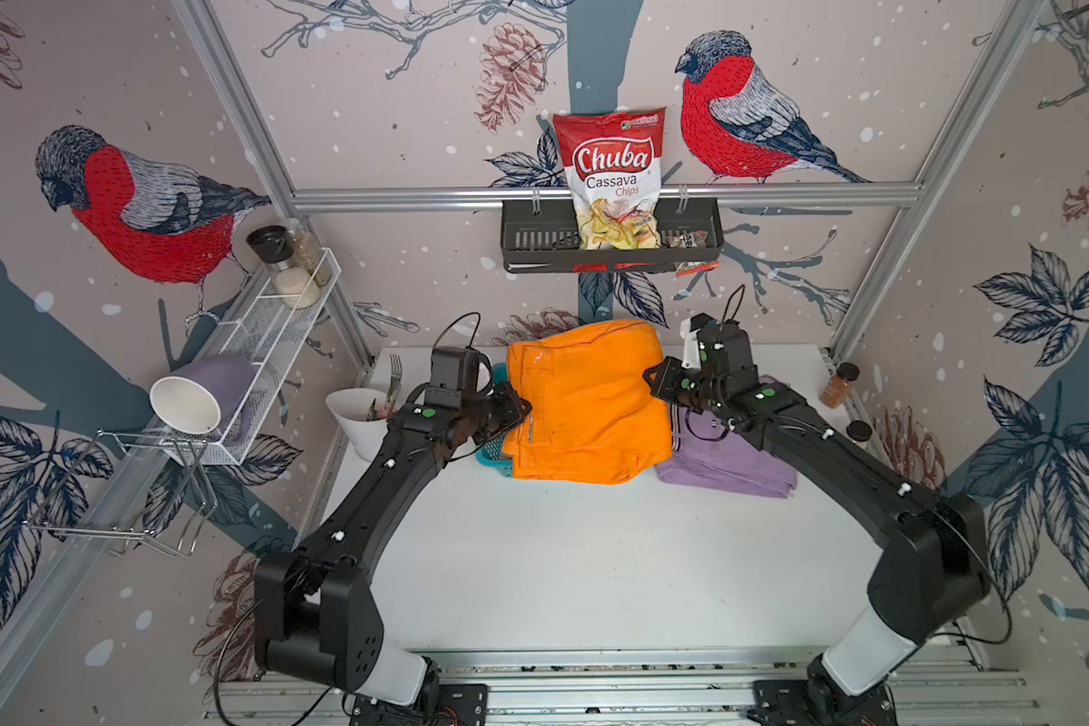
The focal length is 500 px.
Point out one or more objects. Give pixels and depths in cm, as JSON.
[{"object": "red cassava chips bag", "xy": [611, 158], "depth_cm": 81.5}, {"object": "white bottle black cap", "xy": [859, 431], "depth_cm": 96.3}, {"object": "black lidded jar", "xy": [272, 244], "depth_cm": 79.4}, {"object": "brown spice bottle", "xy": [834, 394], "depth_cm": 109.0}, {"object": "lilac mug on rack", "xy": [203, 396], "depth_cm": 61.7}, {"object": "metal wire mug holder", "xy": [132, 489], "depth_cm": 59.2}]
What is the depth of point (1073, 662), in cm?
69.4
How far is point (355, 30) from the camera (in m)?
0.763
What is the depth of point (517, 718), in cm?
75.1
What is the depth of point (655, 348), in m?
0.873
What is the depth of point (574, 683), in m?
0.802
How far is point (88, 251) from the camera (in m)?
0.599
